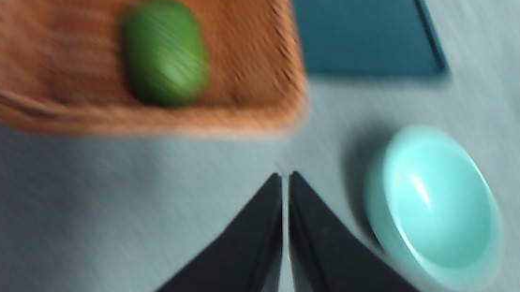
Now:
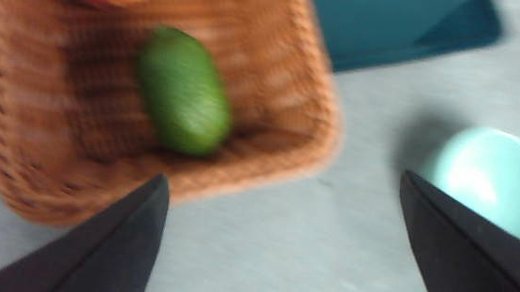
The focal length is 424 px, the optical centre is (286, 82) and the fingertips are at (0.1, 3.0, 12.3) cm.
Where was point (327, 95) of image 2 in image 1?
[296, 74]
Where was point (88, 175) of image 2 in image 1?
[56, 103]
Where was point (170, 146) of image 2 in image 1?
[145, 93]
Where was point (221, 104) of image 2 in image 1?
[201, 62]
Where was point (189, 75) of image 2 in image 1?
[179, 30]
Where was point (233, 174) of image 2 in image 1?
[204, 119]
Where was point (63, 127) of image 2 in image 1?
[38, 67]
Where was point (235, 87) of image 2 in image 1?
[214, 68]
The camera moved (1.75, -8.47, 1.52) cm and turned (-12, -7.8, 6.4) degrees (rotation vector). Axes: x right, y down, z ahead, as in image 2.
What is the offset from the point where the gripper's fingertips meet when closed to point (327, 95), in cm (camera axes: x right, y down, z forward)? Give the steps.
Match in image 1: (296, 74)
Lens distortion: small
Without the rotation = (296, 74) rotated by (12, 7.8, -6.4) degrees = (349, -22)
Parallax in y = -22 - 95 = -117 px
Pixels from centre = -22 - 82 = -104 px
Depth = (focal length × move down - pixels from centre × move ahead) / parallax = (424 × (-8.47) - (-104) × 1.52) / (-117) = (-3591.28 - (-158.08)) / (-117) = -3433.2 / (-117) = 29.3 cm
Right of the camera = (x - centre x) × depth / focal length = (327 - 286) × 29.3 / 424 = 2.8 cm
Down from the camera = (y - centre y) × depth / focal length = (95 - 82) × 29.3 / 424 = 0.9 cm
Offset = (right, down, depth) - fingertips = (2.8, 0.9, 29.3) - (0.1, 3.0, 12.3) = (2.7, -2.1, 17.0) cm
Between the fingers? no
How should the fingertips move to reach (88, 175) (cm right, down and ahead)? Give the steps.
Match in image 1: (56, 103)
Lens distortion: small
Without the rotation = (56, 103) rotated by (12, 7.8, -6.4) degrees = (124, 36)
Parallax in y = 36 - 175 = -139 px
Pixels from centre = 36 - 82 = -46 px
Depth = (focal length × move down - pixels from centre × move ahead) / parallax = (424 × (-8.47) - (-46) × 1.52) / (-139) = (-3591.28 - (-69.92)) / (-139) = -3521.36 / (-139) = 25.3 cm
Right of the camera = (x - centre x) × depth / focal length = (88 - 286) × 25.3 / 424 = -11.8 cm
Down from the camera = (y - centre y) × depth / focal length = (175 - 82) × 25.3 / 424 = 5.5 cm
Offset = (right, down, depth) - fingertips = (-11.8, 5.5, 25.3) - (0.1, 3.0, 12.3) = (-11.9, 2.5, 13.0) cm
Between the fingers? no
